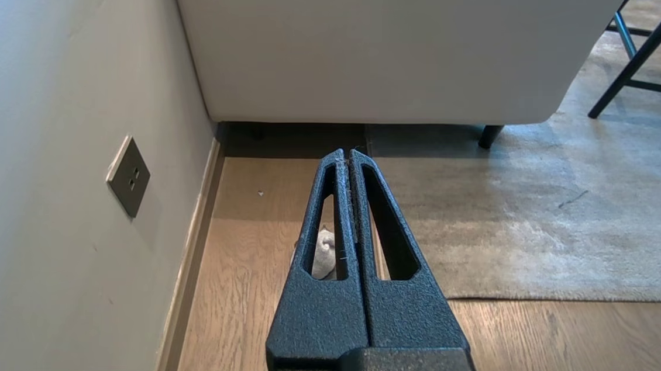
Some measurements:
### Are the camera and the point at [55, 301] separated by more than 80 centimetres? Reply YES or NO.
NO

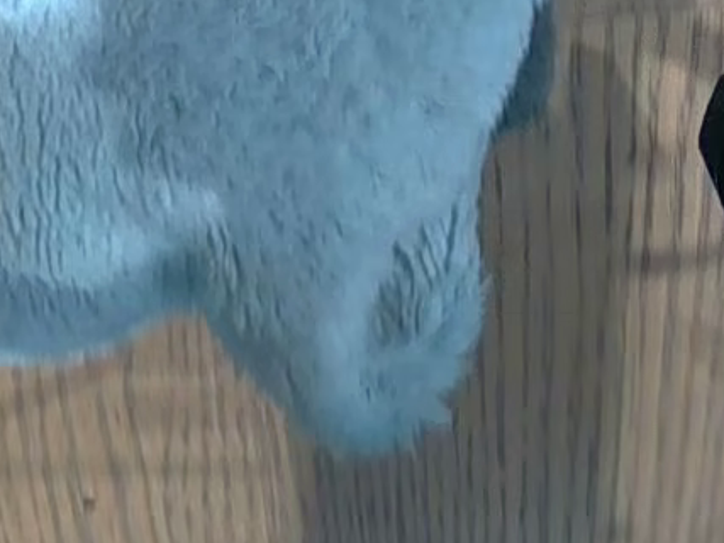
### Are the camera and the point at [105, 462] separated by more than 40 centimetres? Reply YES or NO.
NO

